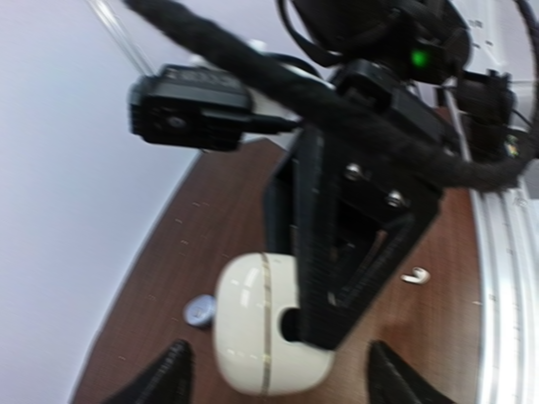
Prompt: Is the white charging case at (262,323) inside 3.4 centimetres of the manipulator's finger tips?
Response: Yes.

